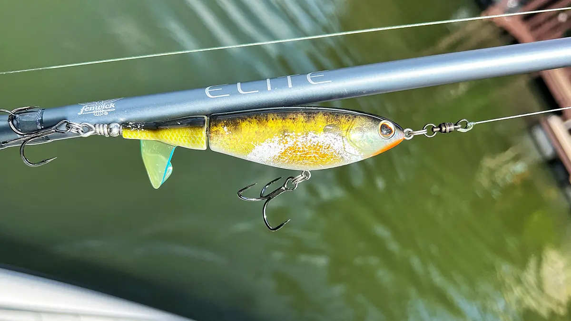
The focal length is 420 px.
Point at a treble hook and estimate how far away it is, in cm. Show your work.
Location: (275, 193)
Opposite edges: (249, 201), (309, 172)
Span in pixels = √((309 - 249)² + (201 - 172)²) = 67 px
Actual span ≈ 2.6 cm
Distance from the camera = focal length · actual span / span in pixels = 420 · 2.6 / 67 = 16.3 cm
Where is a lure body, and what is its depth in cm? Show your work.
Location: (268, 139)
Opposite edges: (124, 136), (403, 134)
Span in pixels = √((403 - 124)² + (136 - 134)²) = 279 px
Actual span ≈ 10.0 cm
Distance from the camera = focal length · actual span / span in pixels = 420 · 10.0 / 279 = 15.1 cm
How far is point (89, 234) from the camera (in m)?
0.222
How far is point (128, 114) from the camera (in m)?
0.155
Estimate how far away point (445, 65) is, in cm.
15.3
